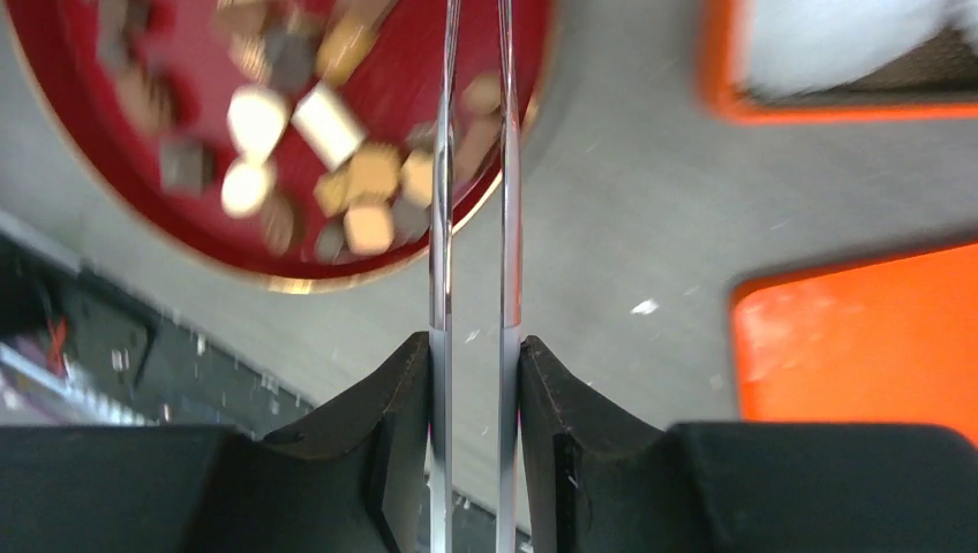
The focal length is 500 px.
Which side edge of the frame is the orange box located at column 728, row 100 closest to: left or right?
Right

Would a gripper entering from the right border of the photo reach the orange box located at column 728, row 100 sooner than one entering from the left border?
Yes

